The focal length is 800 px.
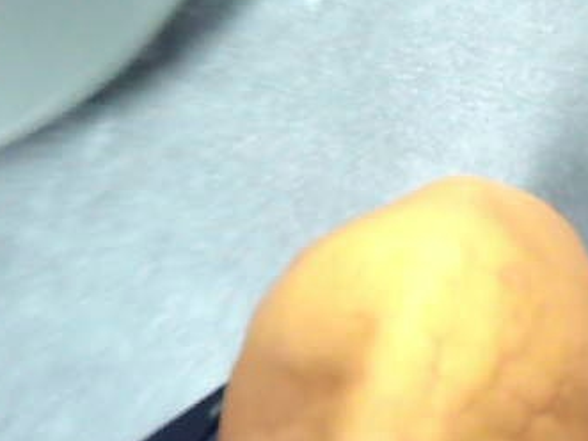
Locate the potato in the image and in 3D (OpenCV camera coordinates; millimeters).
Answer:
(421, 427), at (13, 22, 84)

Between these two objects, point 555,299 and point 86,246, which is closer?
point 555,299

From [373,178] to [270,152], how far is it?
0.109ft

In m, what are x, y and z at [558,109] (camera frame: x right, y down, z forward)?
(0.076, -0.032, 0.225)

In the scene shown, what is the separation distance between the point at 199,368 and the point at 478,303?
0.567 feet

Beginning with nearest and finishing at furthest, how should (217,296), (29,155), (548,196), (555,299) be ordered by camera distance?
1. (555,299)
2. (548,196)
3. (217,296)
4. (29,155)

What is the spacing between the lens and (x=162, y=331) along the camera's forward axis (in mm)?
256

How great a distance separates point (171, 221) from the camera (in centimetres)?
25.8

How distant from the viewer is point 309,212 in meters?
0.245

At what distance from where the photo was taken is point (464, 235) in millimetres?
96

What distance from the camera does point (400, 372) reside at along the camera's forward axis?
0.087m

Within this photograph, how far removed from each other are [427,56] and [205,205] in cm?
8.2

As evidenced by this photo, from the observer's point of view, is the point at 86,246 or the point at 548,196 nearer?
the point at 548,196

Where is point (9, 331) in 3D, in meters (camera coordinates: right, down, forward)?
(-0.089, 0.035, 0.270)

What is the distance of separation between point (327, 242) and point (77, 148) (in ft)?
0.586

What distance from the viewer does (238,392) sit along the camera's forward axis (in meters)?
0.103

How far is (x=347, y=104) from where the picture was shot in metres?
0.244

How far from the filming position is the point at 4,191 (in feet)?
0.901
